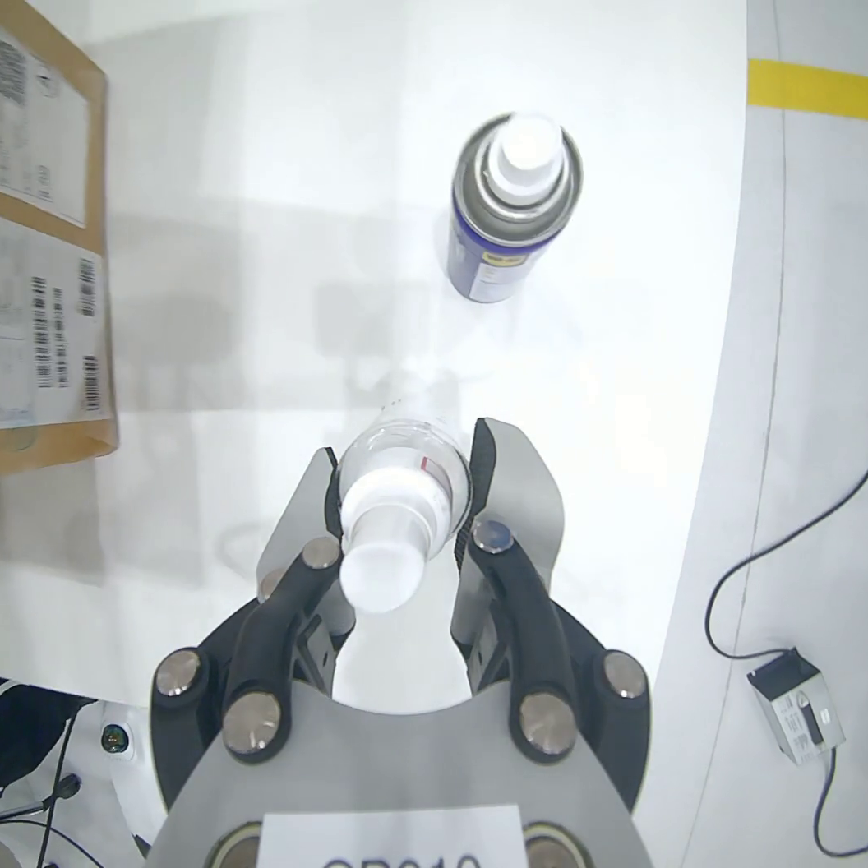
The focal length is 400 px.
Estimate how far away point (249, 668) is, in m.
0.06
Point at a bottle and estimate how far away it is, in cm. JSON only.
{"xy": [403, 474], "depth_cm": 9.2}
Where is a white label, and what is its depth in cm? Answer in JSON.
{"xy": [20, 297], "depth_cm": 18.2}
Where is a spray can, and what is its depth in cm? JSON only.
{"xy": [516, 182], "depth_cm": 11.8}
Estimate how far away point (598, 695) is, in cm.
6.6
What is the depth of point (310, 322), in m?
0.23
